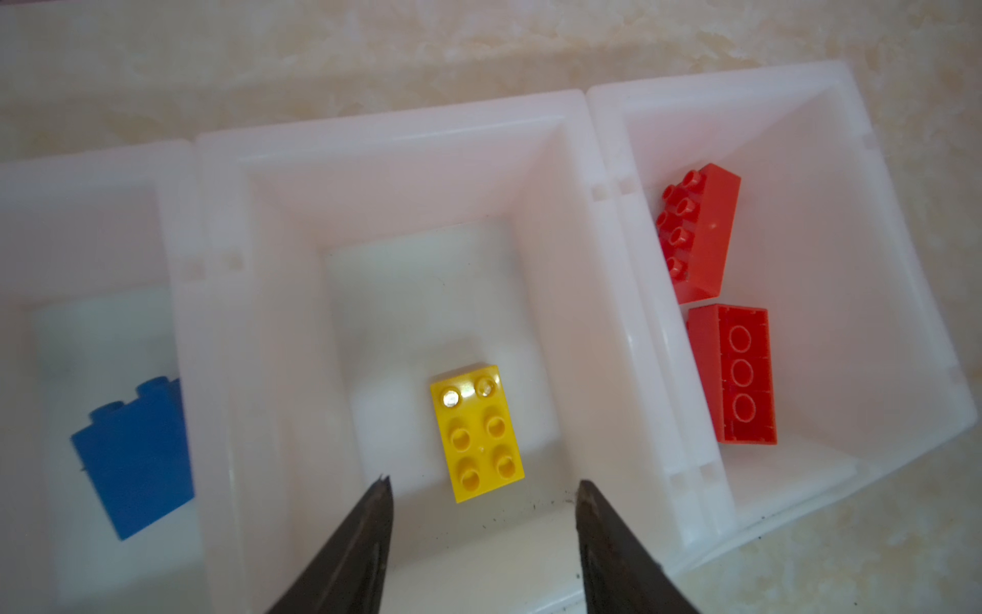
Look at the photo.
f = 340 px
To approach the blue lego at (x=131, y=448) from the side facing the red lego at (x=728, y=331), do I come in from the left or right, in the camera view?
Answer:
right
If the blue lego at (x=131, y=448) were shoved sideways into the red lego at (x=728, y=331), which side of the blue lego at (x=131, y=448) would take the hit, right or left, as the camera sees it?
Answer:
right
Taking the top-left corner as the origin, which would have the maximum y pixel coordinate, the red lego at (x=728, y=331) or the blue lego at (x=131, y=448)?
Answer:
the blue lego
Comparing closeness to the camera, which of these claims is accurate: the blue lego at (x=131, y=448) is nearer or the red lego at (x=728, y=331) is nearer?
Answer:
the blue lego is nearer
